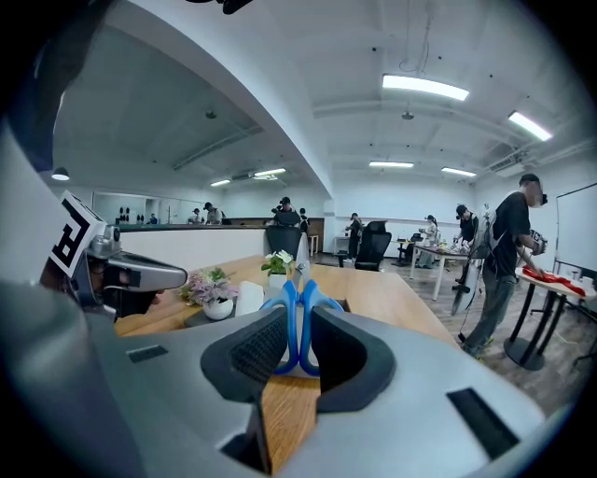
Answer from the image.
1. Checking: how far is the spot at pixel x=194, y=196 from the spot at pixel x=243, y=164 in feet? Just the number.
8.6
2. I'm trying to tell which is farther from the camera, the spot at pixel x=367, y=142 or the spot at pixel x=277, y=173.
spot at pixel x=277, y=173
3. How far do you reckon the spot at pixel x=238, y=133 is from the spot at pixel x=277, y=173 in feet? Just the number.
6.7
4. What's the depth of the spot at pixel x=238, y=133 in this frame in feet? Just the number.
9.6
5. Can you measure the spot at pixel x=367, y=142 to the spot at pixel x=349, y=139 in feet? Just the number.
1.7
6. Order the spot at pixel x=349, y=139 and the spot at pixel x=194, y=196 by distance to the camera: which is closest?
spot at pixel x=349, y=139
